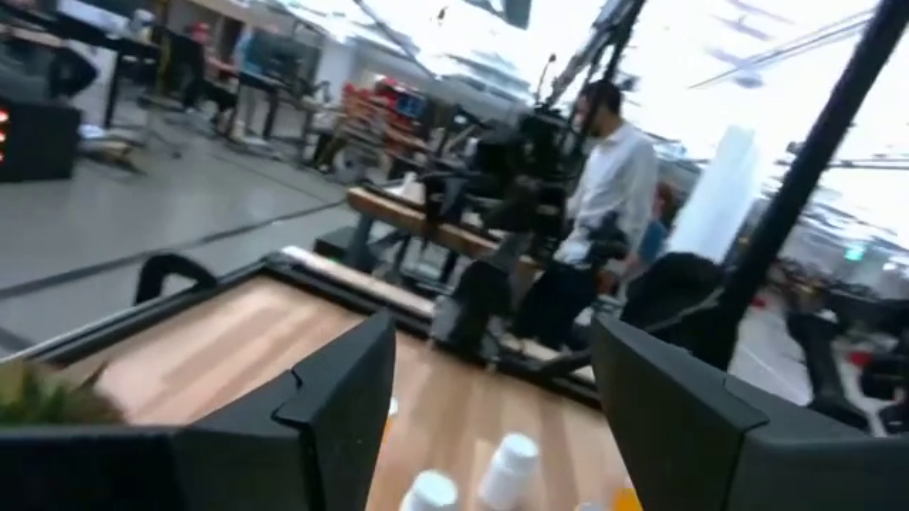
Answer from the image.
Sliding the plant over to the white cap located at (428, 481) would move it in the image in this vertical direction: down.
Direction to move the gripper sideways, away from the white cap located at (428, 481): right.
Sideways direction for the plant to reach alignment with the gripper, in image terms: right.
